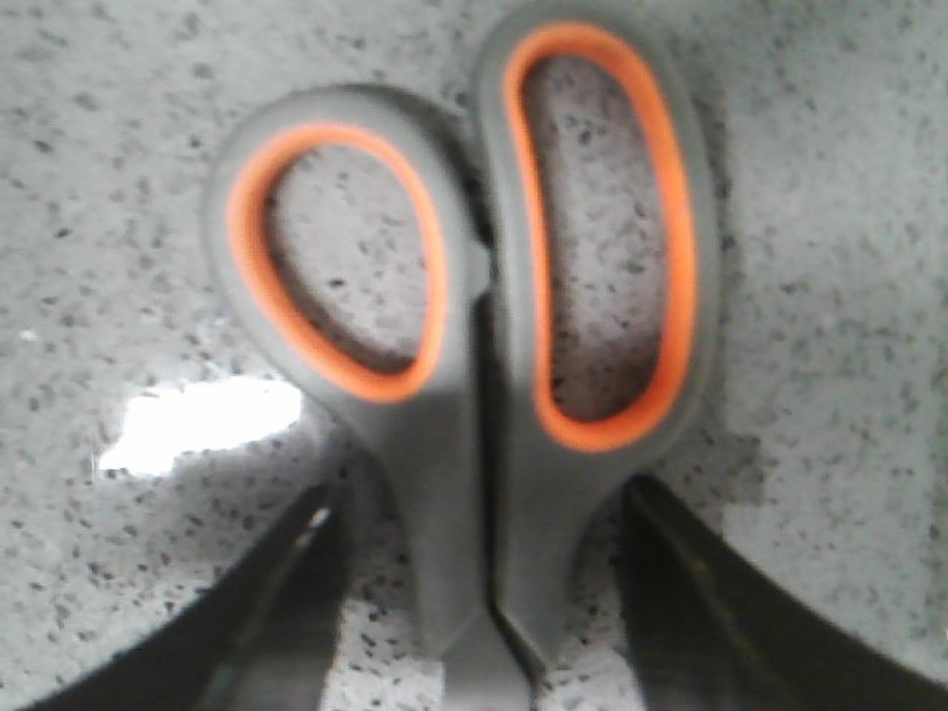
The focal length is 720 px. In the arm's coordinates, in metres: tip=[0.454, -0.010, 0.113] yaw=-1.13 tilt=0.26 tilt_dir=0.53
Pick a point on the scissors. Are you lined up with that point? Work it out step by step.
Scissors: pixel (416, 415)
Where the gripper would land: (483, 537)
Offset right in the image ~ -0.010 m
Offset up in the image ~ 0.020 m
Image right, in the arm's axes = (cos(yaw), sin(yaw)) = (cos(-1.13), sin(-1.13)) = (0.427, -0.904)
Image up, in the arm's axes = (-sin(yaw), cos(yaw)) = (0.904, 0.427)
Move = offset right * image right + offset up * image up = -0.010 * (0.427, -0.904) + 0.020 * (0.904, 0.427) = (0.014, 0.018) m
New position = tip + move = (0.454, -0.010) + (0.014, 0.018) = (0.468, 0.008) m
Distance to move = sqrt(0.014**2 + 0.018**2) = 0.023 m
Lined up (within 0.02 m)? 0.023 >= 0.02, so no
